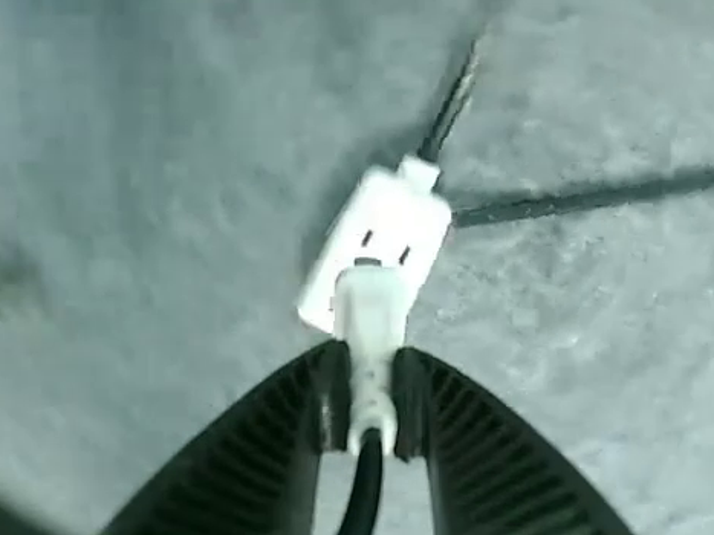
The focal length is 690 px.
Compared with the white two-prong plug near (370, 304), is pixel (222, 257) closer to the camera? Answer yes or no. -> no
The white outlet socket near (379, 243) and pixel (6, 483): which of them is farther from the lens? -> pixel (6, 483)
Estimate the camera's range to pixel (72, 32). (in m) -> 0.201 m
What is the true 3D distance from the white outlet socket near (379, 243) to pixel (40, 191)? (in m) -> 0.101 m
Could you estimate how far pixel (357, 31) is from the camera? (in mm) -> 199 mm
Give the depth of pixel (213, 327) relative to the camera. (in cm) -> 22.2 cm
